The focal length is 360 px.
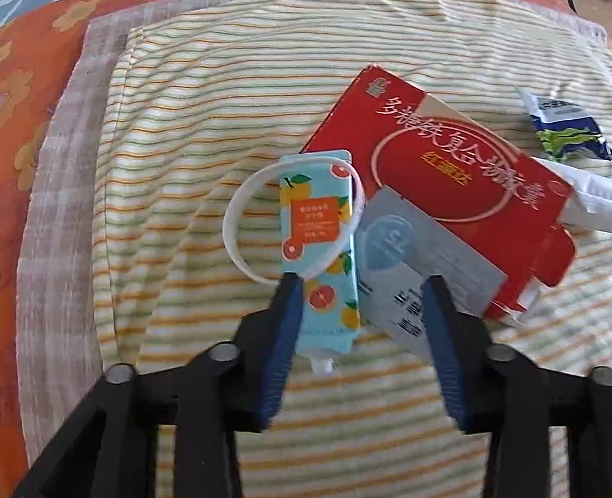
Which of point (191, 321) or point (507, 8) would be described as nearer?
point (191, 321)

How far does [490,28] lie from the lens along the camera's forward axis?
10.82 inches

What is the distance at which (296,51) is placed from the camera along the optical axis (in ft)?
0.80

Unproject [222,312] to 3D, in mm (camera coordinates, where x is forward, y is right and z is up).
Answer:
(174, -41, -32)

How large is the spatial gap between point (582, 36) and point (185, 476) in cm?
54.4

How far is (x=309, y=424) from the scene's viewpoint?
155mm

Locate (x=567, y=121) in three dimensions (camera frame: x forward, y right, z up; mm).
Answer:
(206, 196, 91)

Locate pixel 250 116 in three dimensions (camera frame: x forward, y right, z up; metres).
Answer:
(0.218, -0.037, 0.084)

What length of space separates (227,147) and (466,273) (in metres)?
0.15

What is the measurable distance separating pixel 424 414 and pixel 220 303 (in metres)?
0.11

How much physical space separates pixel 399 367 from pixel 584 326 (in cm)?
12.1

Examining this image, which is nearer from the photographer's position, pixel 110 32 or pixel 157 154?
pixel 157 154

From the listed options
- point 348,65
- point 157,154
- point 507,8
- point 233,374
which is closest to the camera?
point 233,374

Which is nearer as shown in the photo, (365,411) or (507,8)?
(365,411)

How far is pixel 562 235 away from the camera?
0.15 metres

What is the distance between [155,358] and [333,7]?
0.31 metres

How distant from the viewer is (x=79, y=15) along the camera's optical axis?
31.1 cm

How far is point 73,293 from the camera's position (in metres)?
0.18

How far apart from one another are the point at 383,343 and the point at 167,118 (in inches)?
7.51

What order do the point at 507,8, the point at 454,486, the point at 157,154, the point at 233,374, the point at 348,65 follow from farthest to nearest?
1. the point at 507,8
2. the point at 348,65
3. the point at 157,154
4. the point at 454,486
5. the point at 233,374

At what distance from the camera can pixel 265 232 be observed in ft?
0.62

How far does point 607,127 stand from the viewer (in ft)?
0.76

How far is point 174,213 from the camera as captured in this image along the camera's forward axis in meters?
0.19
